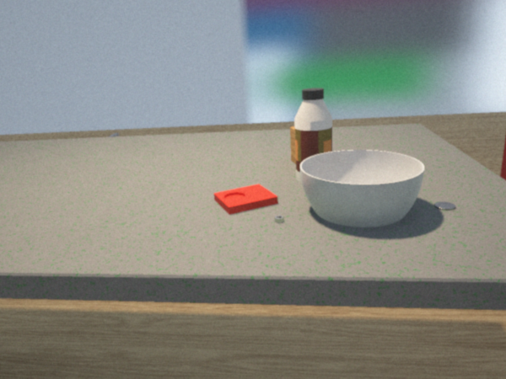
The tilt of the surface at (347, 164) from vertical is 10 deg.
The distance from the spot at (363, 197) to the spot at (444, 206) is 12 centimetres.
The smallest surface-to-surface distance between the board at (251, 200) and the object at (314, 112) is 7 centimetres.
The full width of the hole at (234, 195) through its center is 3 centimetres.
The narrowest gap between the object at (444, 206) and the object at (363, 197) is 3 centimetres.
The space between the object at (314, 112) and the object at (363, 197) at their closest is 3 centimetres.
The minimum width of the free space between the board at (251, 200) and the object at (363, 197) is 4 centimetres.
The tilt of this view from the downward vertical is 70 deg.
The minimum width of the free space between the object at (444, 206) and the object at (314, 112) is 15 centimetres.
